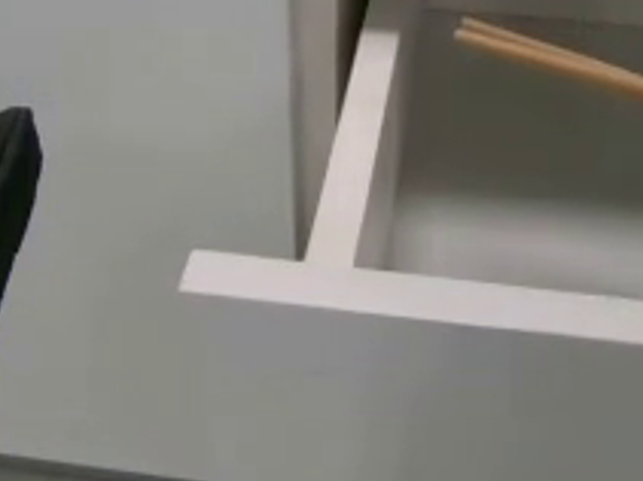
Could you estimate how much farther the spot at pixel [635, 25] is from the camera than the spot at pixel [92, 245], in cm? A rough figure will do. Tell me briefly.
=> Something like 10 cm.
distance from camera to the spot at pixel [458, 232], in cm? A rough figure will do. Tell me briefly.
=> 55 cm or so.
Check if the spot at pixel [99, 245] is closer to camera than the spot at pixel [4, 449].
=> Yes.
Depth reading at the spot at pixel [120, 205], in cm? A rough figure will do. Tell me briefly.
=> 54 cm, roughly.
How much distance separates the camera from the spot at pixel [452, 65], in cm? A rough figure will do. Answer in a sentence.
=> The depth is 64 cm.
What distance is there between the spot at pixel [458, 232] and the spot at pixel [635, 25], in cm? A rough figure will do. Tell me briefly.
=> 23 cm or so.
